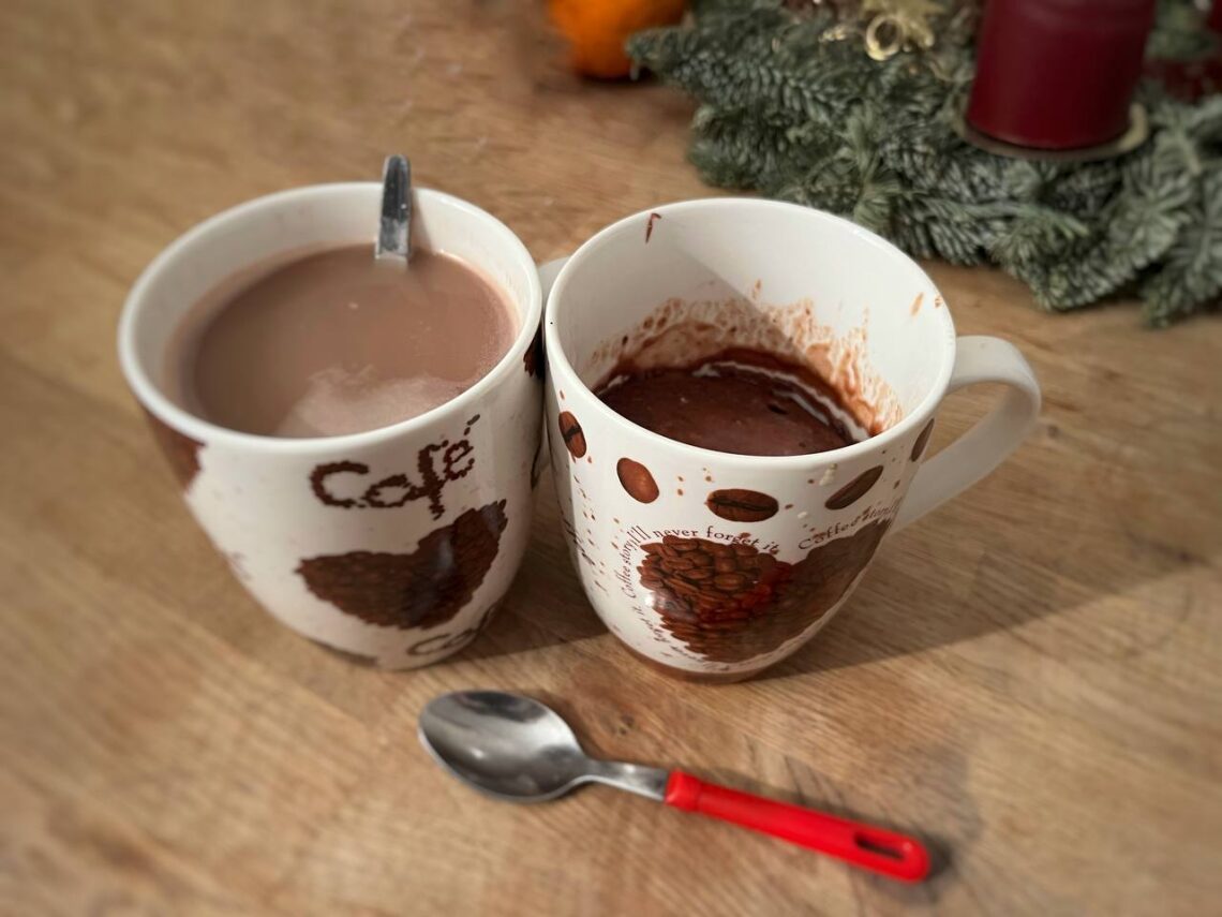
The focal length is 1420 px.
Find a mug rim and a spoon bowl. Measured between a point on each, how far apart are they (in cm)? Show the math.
Mug rim: pixel (312, 445), depth ≈ 31.0 cm
Spoon bowl: pixel (504, 744), depth ≈ 36.6 cm
Offset across the image ≈ 8.5 cm
Depth offset = 36.6 − 31.0 = 5.6 cm
Distance = √(offset across the image² + depth offset²) = √(8.5² + 5.6²) = 10.2 cm
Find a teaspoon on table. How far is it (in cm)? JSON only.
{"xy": [559, 765], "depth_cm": 36.1}
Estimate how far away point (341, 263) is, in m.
0.39
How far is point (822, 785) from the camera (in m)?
0.36
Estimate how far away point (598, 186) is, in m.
0.52
